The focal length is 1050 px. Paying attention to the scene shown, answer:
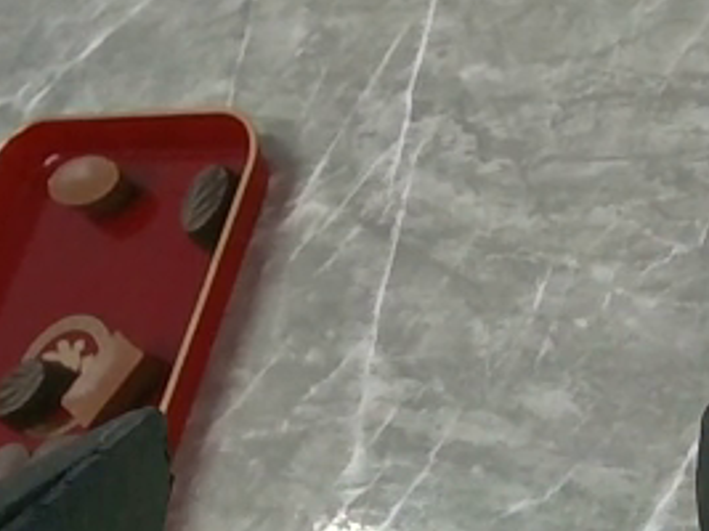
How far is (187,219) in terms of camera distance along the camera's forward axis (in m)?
0.443

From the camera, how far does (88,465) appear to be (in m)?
0.121

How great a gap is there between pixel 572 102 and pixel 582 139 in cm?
1.8

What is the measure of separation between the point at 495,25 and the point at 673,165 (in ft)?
0.359

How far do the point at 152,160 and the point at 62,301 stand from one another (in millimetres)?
76

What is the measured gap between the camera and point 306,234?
0.427 meters

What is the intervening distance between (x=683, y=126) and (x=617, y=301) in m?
0.070

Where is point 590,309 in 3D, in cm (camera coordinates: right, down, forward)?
(8.0, 1.5, 34.5)

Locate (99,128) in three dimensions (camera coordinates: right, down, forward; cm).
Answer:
(-11.8, -6.4, 50.6)

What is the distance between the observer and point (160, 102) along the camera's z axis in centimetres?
51.3

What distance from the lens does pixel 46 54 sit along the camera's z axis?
1.911ft

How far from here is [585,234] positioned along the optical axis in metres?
0.360

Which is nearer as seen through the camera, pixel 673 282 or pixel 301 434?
pixel 673 282

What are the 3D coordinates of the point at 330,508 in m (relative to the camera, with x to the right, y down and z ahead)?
(-0.008, 0.085, 0.362)

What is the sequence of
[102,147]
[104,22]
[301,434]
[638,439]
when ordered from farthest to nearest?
[104,22] > [102,147] > [301,434] > [638,439]

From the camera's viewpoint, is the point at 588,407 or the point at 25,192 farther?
the point at 25,192

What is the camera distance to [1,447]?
0.460 m

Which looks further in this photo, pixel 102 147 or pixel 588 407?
pixel 102 147

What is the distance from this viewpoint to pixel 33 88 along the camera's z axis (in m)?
0.573

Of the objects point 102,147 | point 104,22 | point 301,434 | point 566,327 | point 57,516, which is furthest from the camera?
point 104,22

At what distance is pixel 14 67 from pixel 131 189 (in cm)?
15.0

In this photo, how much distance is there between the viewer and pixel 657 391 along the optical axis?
320mm
